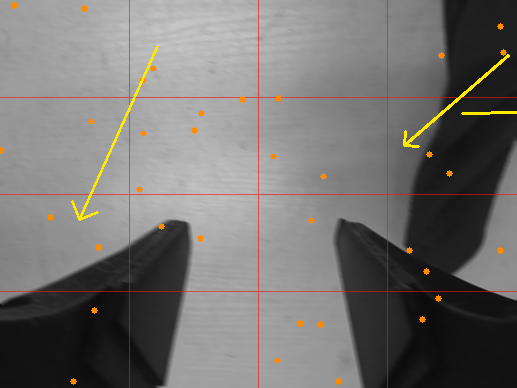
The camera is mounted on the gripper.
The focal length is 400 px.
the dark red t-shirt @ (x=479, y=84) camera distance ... 21.0 centimeters.
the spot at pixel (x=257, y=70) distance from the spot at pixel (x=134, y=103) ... 8.5 centimeters.
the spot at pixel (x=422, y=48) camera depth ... 23.2 centimeters.
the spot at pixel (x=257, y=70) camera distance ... 24.7 centimeters.
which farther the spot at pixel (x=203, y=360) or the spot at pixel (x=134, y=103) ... The spot at pixel (x=203, y=360).
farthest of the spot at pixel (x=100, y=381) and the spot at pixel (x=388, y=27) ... The spot at pixel (x=388, y=27).
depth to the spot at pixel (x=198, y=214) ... 28.1 centimeters.
